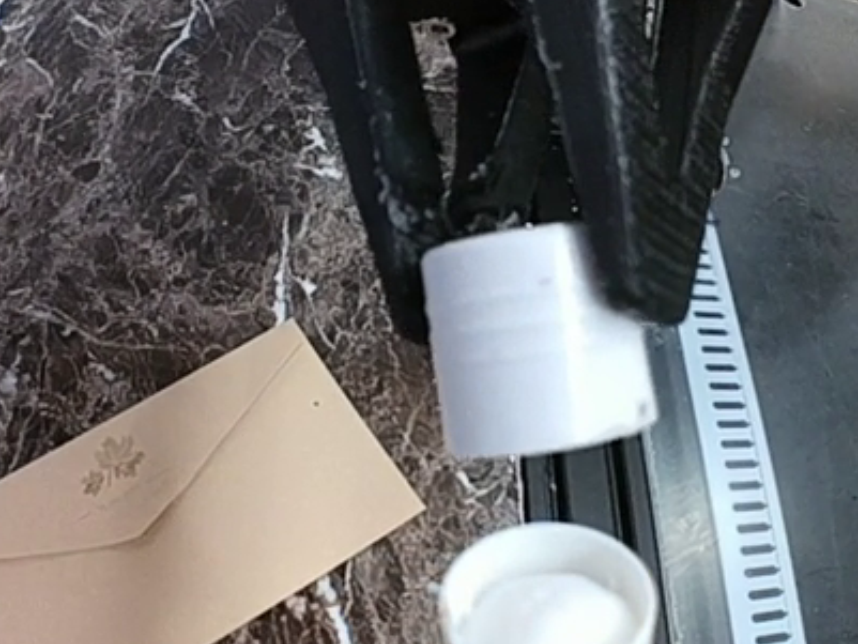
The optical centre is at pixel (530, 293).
Can you work out the 3D position of the small faint emblem relative to the camera? Please use x right, y down, z forward and give the numbers in cm.
Answer: [-17.5, 7.1, 27.3]
